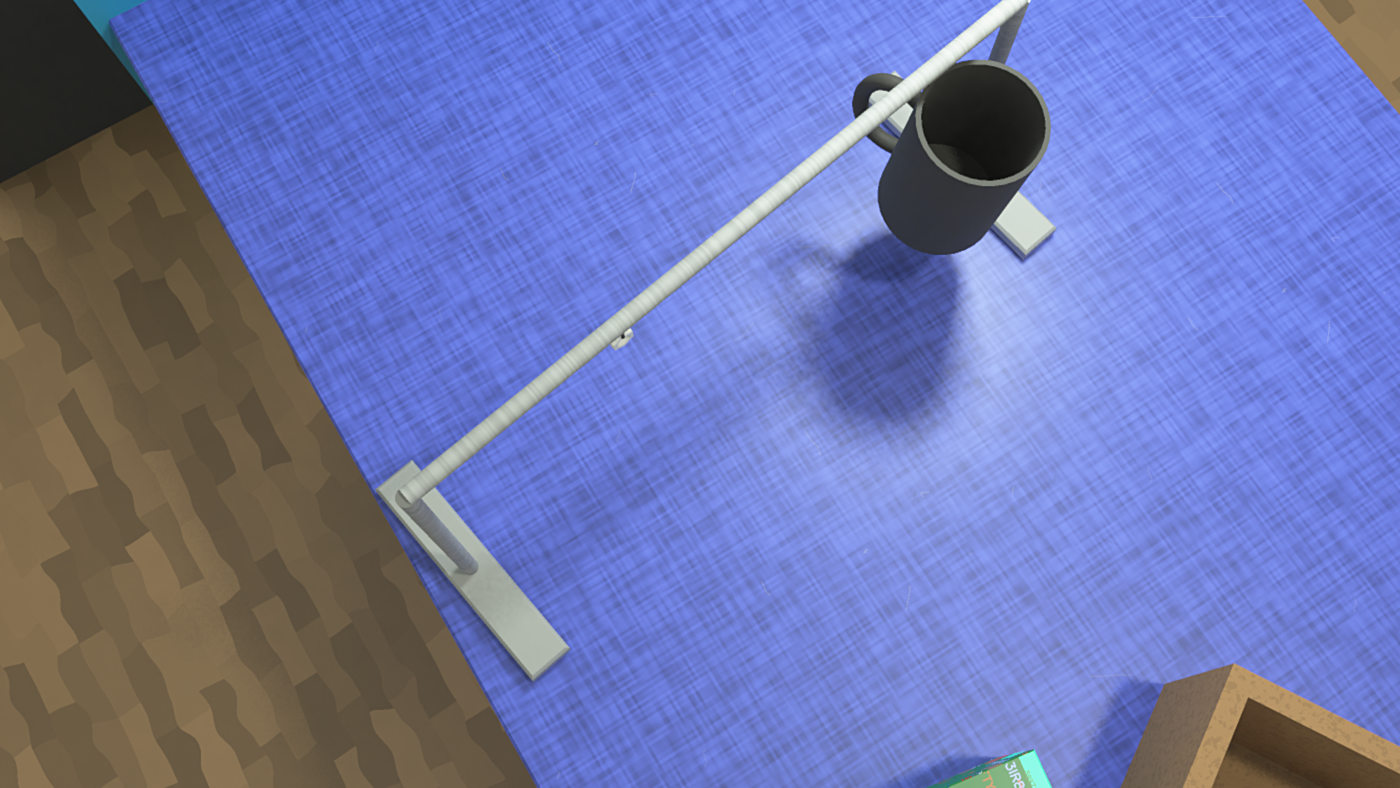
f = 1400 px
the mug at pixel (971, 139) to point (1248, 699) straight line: 14.3 inches
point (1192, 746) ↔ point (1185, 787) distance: 1.1 inches
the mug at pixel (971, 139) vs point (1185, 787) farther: the mug at pixel (971, 139)
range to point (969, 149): 34.4 inches
